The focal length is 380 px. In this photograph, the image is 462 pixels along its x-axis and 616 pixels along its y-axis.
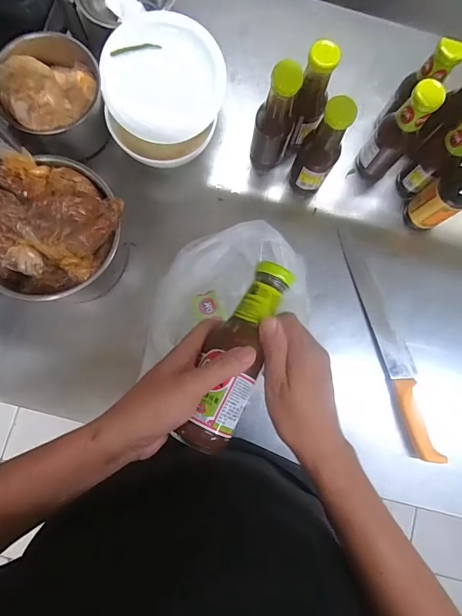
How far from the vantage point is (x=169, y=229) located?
668 millimetres

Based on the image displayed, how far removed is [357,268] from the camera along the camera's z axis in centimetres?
65.2

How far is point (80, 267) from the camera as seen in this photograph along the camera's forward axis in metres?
0.521

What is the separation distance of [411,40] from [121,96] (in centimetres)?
48.4

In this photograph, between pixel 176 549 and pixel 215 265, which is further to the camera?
pixel 215 265

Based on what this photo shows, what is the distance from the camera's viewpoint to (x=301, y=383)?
1.124 ft

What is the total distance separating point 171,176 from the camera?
2.110ft

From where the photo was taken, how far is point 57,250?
51.0 cm

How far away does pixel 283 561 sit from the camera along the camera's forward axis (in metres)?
0.352

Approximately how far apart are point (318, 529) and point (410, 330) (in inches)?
15.93

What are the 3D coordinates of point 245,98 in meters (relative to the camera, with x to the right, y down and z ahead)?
(0.025, -0.376, 0.686)

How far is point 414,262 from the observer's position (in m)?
0.663

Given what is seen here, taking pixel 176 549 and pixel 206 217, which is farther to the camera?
pixel 206 217

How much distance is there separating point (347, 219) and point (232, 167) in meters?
0.241

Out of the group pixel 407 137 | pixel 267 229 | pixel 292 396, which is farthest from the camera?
pixel 407 137

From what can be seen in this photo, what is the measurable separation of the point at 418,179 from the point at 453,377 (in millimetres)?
338

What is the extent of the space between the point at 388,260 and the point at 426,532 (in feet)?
4.120

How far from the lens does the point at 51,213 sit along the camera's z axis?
49.8 centimetres

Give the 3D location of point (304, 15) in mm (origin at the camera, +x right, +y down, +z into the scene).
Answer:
(130, -516, 677)

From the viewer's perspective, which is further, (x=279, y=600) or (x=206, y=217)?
(x=206, y=217)

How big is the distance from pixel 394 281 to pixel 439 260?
87 millimetres

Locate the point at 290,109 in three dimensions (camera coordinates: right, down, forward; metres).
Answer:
(0.084, -0.280, 0.539)

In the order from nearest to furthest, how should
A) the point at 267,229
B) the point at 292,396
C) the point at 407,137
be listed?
the point at 292,396, the point at 267,229, the point at 407,137
